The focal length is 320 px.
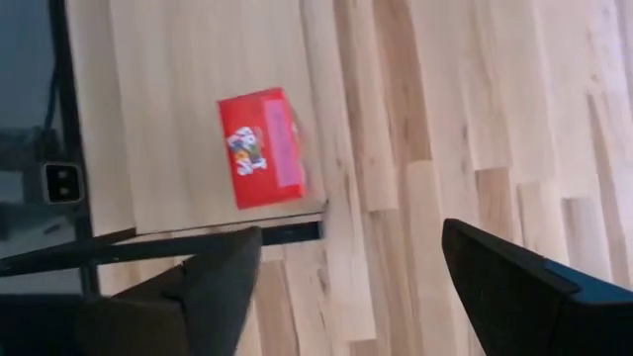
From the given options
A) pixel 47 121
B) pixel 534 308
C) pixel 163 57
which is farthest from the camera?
pixel 47 121

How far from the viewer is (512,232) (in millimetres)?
358

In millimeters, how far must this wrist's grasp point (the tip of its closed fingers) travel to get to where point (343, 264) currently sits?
269

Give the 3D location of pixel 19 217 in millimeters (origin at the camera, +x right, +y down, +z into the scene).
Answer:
(-324, 41, 338)

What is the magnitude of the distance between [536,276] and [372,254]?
0.306 m

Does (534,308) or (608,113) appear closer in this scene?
(534,308)

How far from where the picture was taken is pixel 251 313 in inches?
14.55

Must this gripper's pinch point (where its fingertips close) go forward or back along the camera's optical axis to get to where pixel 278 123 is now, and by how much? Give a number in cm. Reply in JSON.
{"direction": "forward", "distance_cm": 9.2}

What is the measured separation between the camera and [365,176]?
14.40 inches

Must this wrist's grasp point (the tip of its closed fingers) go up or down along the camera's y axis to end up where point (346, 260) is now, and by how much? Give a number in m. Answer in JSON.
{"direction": "down", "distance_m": 0.075}

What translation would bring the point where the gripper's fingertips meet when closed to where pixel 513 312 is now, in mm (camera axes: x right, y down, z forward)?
(32, 12, -38)

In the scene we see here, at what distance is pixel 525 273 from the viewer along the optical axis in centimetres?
6.8

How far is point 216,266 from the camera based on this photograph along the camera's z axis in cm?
7.2

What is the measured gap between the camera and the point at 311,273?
36.7cm

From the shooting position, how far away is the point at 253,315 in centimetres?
36.9

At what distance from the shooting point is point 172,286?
0.205 ft

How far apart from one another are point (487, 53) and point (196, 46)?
320 millimetres

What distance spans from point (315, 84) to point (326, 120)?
43 millimetres

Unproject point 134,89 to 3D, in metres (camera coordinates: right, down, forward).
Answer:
(-0.200, -0.094, 0.336)

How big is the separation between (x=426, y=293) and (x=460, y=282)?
0.295 meters

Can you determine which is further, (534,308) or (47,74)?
(47,74)

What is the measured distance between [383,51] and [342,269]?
0.253 metres

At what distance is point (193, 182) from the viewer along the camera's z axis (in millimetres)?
330

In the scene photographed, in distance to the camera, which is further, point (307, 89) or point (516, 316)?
point (307, 89)

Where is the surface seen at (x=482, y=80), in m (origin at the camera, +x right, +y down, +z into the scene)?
(0.180, -0.111, 0.361)

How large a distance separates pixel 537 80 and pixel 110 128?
19.54 inches

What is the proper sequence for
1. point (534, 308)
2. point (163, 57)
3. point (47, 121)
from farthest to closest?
point (47, 121) → point (163, 57) → point (534, 308)
